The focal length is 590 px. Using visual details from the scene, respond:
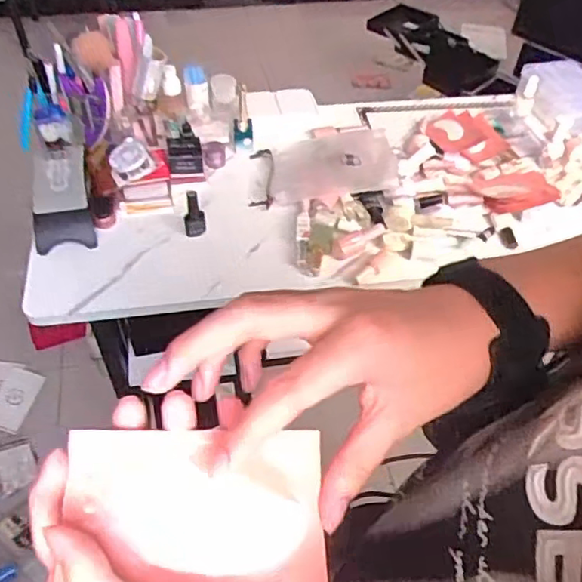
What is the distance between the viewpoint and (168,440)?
0.26 metres

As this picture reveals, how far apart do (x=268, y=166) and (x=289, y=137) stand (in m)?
0.08

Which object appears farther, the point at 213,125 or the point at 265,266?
the point at 213,125

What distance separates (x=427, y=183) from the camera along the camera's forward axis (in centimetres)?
91.3

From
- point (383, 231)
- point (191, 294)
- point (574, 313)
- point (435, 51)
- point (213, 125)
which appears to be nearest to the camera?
point (574, 313)

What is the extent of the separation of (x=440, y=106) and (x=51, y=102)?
2.145 feet

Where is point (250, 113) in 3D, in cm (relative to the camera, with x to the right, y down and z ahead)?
(-6.6, -28.6, 97.4)

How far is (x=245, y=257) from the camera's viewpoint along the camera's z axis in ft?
2.76

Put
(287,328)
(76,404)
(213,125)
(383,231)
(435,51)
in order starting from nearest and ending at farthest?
(287,328) < (383,231) < (213,125) < (76,404) < (435,51)

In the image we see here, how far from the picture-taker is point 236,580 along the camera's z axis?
0.24 meters

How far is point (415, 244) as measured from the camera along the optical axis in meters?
0.84

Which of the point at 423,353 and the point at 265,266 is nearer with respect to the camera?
the point at 423,353

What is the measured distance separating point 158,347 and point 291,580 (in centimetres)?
73.5

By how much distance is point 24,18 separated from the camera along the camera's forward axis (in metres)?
2.34

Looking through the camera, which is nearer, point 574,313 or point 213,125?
point 574,313

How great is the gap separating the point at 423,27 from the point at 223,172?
1277 millimetres

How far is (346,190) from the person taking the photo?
0.89m

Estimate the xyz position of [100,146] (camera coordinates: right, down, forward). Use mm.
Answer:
(-297, -224, 938)

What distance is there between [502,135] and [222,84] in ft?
1.55

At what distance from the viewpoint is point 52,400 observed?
147.8 cm

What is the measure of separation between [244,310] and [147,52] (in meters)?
0.75

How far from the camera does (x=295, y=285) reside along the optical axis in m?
0.81

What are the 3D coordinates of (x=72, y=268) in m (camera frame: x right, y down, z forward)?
(-0.294, -0.030, 0.804)
